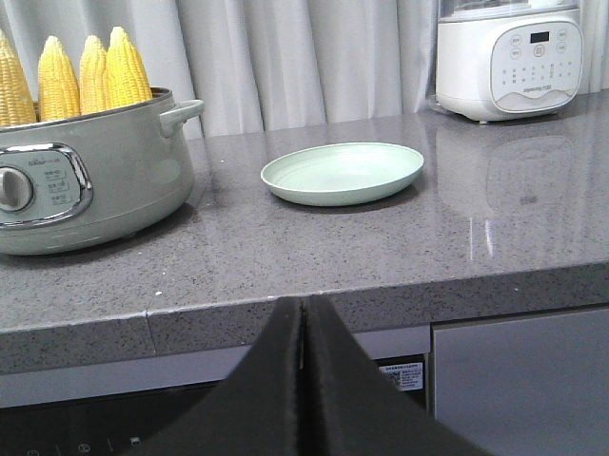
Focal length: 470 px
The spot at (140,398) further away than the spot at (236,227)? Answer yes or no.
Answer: No.
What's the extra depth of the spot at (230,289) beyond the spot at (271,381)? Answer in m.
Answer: ~0.311 m.
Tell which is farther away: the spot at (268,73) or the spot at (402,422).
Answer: The spot at (268,73).
